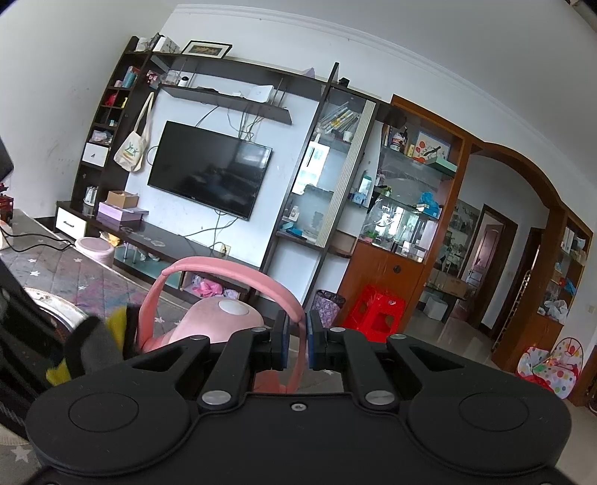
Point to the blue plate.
I can't find the blue plate in this picture.
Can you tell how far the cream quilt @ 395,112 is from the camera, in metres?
I can't tell, because I don't see any cream quilt.
